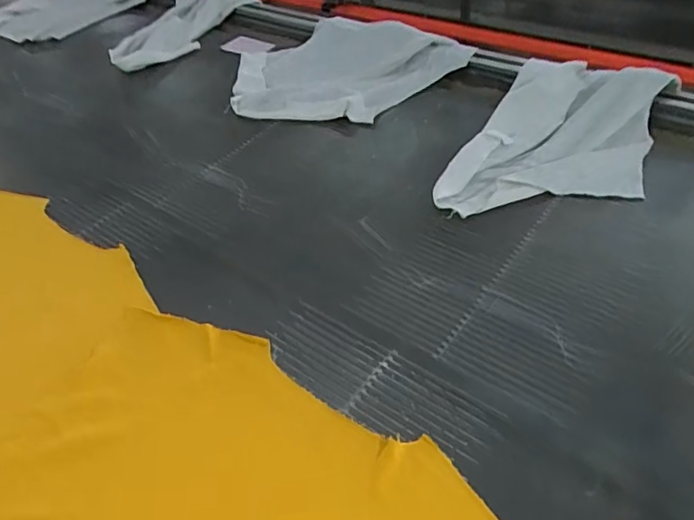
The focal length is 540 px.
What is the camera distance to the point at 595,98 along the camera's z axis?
0.956 metres

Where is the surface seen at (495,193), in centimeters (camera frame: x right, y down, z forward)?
(21.9, -9.8, 80.2)

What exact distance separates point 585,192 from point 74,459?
28.99 inches

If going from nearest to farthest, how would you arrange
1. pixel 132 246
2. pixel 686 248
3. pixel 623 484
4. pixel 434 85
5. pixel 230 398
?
pixel 623 484 < pixel 230 398 < pixel 686 248 < pixel 132 246 < pixel 434 85

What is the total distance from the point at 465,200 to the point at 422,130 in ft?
0.872

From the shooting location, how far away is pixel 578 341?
1.971 ft

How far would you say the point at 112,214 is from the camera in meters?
0.828

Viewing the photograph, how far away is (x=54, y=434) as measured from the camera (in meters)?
0.550

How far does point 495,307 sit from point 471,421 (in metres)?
0.158

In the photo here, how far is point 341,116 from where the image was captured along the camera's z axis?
1.028 meters

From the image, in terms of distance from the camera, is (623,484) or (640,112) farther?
(640,112)

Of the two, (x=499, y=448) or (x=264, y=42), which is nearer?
(x=499, y=448)

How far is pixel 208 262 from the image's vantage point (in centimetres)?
73.3

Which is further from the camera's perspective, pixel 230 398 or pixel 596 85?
pixel 596 85

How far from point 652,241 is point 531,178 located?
0.187 m

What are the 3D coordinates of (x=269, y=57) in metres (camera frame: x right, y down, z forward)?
(-0.179, -0.472, 1.261)

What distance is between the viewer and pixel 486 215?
0.772 m

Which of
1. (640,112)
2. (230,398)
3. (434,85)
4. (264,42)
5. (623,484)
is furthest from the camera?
(264,42)

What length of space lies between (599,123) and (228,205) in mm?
631

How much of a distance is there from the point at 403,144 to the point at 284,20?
59.6cm

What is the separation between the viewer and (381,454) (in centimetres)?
51.3

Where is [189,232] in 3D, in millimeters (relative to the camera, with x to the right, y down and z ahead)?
(-226, -39, 770)

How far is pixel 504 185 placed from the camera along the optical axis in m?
0.810
